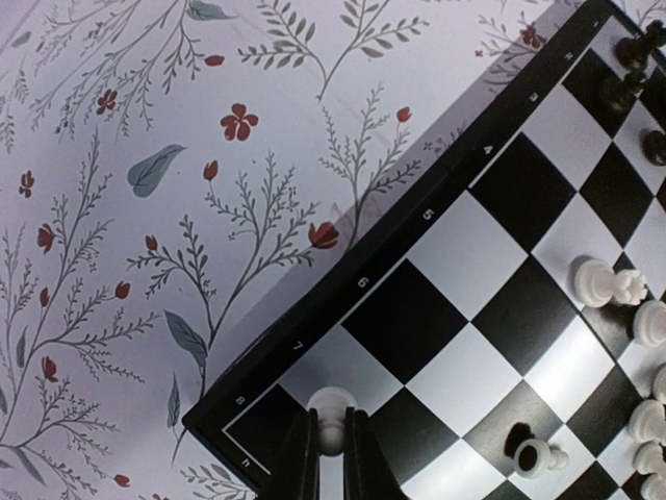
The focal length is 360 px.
Input: At what distance from the camera does pixel (214,280) appear, in cm?
Output: 14.0 cm
Input: the depth at pixel (437,185), in cm?
Output: 11.6 cm
Input: From the camera's point of view, is pixel (590,478) more than 20 cm away?
Output: no
Input: Could you estimate how far pixel (319,240) is from the camera, in cm?
Output: 13.6 cm
Input: Would you say pixel (359,380) lies more than 20 cm from where the camera is?
Output: no
Input: Is pixel (347,373) less than 7 cm away from where the picture was taken?
Output: no
Input: Camera distance of pixel (418,56), in cm?
Output: 13.4 cm
